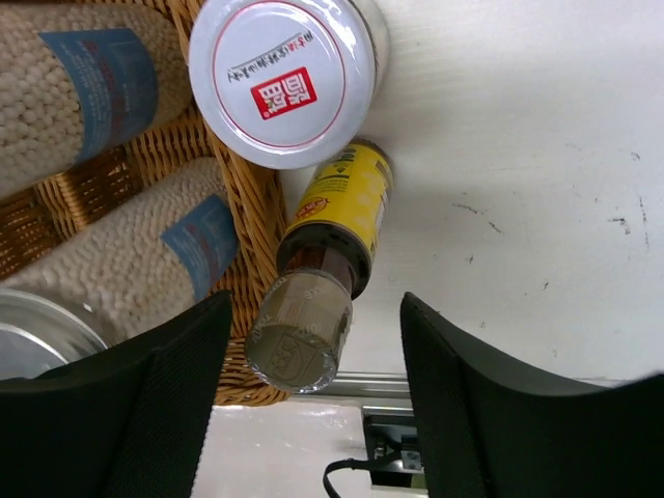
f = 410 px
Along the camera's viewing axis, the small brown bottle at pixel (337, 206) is 16 cm out.
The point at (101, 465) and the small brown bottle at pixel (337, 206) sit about 12 cm from each other.
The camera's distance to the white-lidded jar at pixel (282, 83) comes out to 13 cm.
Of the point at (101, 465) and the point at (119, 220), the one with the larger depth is the point at (119, 220).
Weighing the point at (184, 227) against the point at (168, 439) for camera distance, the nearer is the point at (168, 439).
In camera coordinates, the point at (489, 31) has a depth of 19 cm.
